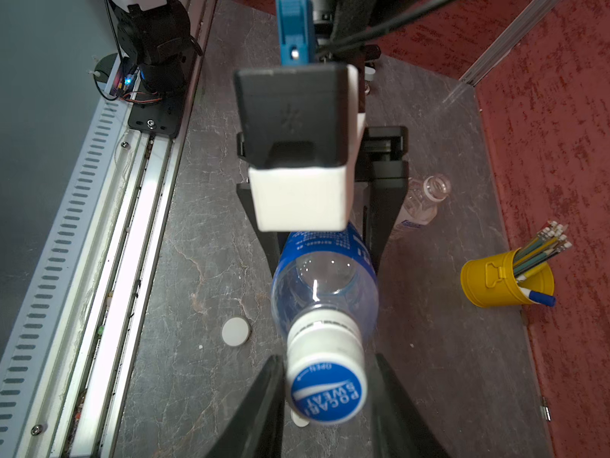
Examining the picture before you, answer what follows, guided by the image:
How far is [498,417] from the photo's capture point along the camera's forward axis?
447 mm

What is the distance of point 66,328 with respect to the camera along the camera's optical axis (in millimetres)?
350

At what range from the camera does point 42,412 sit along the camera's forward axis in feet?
1.066

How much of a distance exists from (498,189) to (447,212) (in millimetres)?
201

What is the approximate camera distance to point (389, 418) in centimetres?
6.7

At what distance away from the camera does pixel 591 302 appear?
434mm

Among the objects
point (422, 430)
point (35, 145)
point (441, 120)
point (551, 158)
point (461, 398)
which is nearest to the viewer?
point (422, 430)

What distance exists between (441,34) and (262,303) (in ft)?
2.533

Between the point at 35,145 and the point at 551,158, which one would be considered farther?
the point at 551,158

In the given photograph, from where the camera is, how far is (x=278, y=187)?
0.253 ft

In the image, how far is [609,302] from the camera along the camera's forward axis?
0.411 meters

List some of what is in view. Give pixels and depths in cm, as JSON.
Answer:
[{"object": "blue-and-white cap", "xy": [326, 393], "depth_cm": 8.5}]

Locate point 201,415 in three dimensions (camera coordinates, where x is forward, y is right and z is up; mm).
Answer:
(357, -136, -230)

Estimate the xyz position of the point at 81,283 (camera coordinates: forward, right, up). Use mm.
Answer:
(368, -296, -68)

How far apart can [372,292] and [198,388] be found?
0.342 metres

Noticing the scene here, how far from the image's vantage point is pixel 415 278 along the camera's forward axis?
0.489 metres

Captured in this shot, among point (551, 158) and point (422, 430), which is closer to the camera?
point (422, 430)

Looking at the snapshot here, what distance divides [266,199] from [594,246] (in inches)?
25.85
